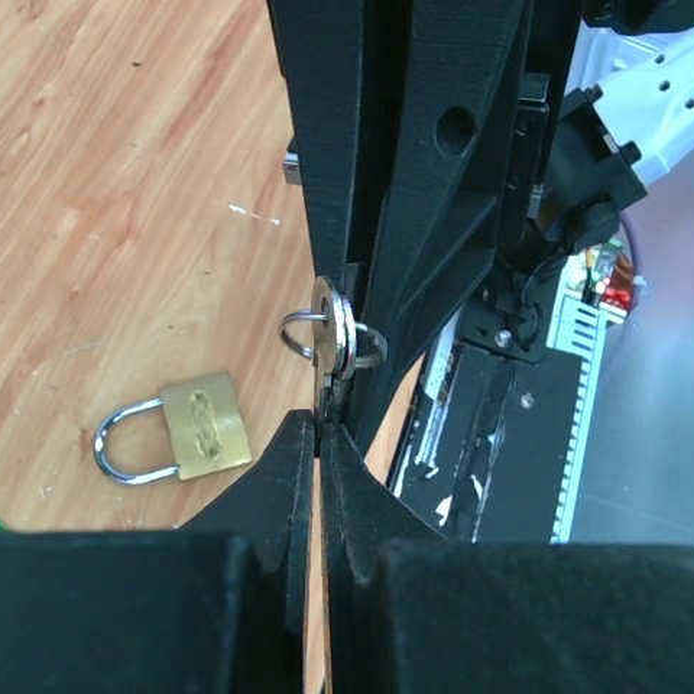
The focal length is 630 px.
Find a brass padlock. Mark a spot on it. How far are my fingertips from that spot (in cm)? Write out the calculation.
Where the fingertips would meet: pixel (317, 431), depth: about 14.9 cm
Brass padlock: pixel (200, 408), depth: about 42.4 cm
Forward = object depth - fingertip depth = 42.4 - 14.9 = 27.5 cm
Right of the fingertips: about -8.1 cm
Down from the fingertips: about 1.9 cm
Straight-line distance = sqrt(forward^2 + right^2 + down^2) = sqrt(27.5^2 + (-8.1)^2 + 1.9^2) = 28.7 cm
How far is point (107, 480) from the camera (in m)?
0.415
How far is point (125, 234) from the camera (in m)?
0.482
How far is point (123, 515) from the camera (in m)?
0.409
